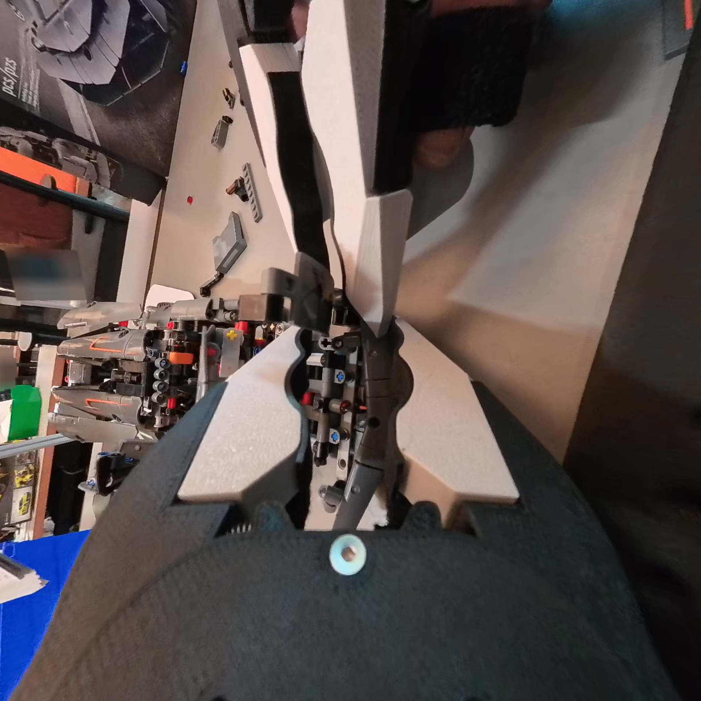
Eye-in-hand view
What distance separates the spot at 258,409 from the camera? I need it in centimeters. 8 centimeters.
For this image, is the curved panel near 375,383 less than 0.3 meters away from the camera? Yes.
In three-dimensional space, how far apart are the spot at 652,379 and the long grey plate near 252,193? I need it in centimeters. 28 centimeters.
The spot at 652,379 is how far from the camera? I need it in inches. 3 inches.
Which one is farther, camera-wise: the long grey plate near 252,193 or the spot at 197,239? The spot at 197,239.
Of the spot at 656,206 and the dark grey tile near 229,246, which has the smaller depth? The spot at 656,206.
